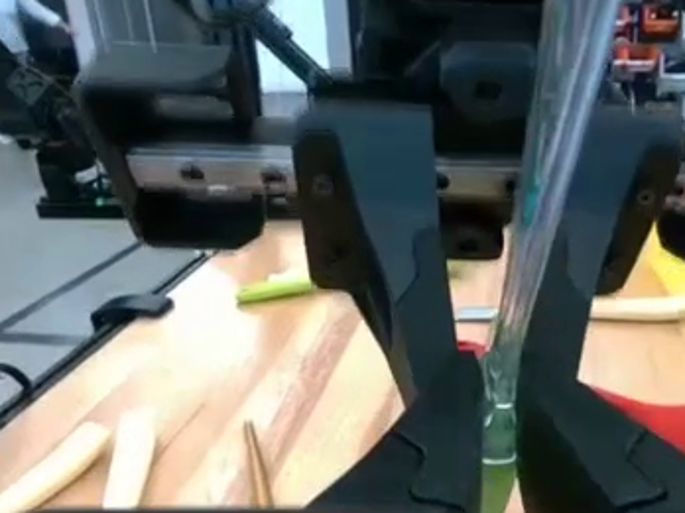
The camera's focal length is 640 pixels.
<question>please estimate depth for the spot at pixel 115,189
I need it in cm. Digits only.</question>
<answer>17.2</answer>
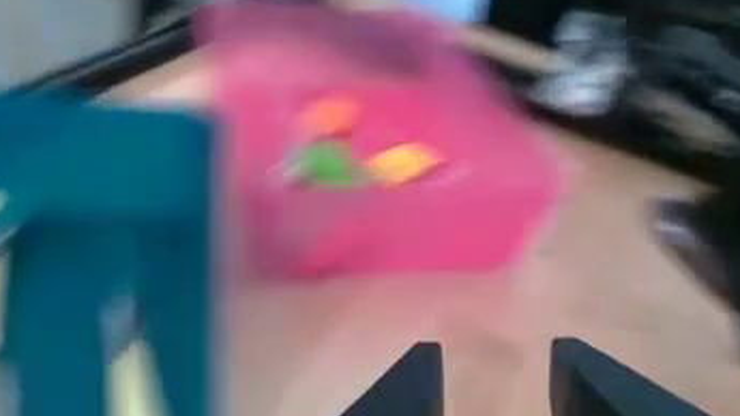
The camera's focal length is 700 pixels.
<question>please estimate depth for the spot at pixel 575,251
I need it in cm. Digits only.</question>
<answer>44.9</answer>
